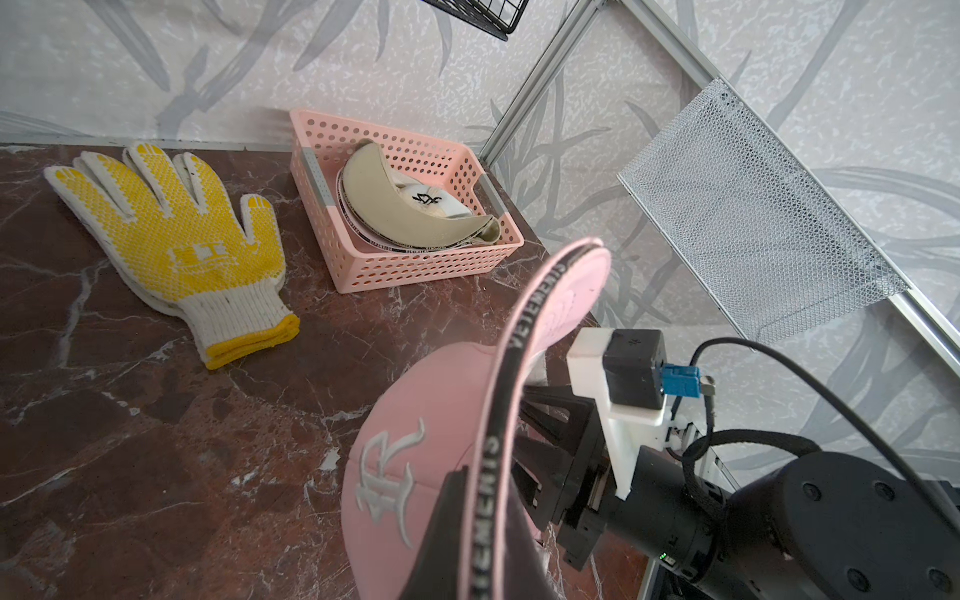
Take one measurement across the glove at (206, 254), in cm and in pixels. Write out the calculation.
Real span ≈ 23.8 cm
Edge pixels: (124, 149), (277, 344)
Span in the image = √((277 − 124)² + (344 − 149)²) = 248 px
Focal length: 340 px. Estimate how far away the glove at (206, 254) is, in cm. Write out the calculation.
Distance = focal length × real span ÷ span in the image = 340 × 23.8 ÷ 248 = 32.6 cm
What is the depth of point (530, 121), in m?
0.767
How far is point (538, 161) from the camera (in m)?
0.780
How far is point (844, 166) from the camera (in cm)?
49.4
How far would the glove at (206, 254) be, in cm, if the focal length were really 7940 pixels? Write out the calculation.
Distance = focal length × real span ÷ span in the image = 7940 × 23.8 ÷ 248 = 762.0 cm
